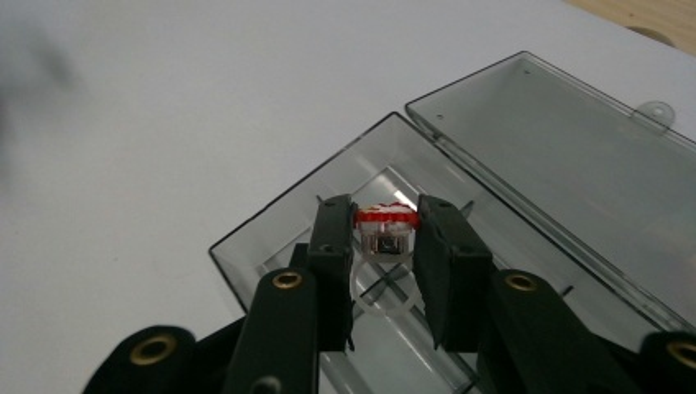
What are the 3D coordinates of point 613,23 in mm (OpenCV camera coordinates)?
(184, -120, 246)

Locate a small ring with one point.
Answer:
[383,238]

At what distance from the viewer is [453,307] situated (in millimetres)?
72

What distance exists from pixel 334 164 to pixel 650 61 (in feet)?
0.71

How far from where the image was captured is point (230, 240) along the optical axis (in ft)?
0.72

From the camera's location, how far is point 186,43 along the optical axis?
0.33 m

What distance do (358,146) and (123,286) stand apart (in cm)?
17.0

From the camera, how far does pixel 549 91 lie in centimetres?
23.0

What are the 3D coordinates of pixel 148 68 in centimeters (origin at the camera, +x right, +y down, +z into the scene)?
(-18.0, -11.6, 32.0)

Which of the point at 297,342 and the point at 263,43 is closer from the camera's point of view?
the point at 297,342

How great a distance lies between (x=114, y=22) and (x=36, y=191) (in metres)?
0.20

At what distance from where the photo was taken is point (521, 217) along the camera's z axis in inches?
7.53

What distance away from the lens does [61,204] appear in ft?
0.86

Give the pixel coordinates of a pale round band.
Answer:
(378,297)

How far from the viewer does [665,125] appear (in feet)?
0.67

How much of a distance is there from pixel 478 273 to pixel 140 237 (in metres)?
0.23

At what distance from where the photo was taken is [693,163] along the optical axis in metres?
0.19

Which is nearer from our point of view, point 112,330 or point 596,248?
point 596,248

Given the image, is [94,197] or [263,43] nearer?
[94,197]
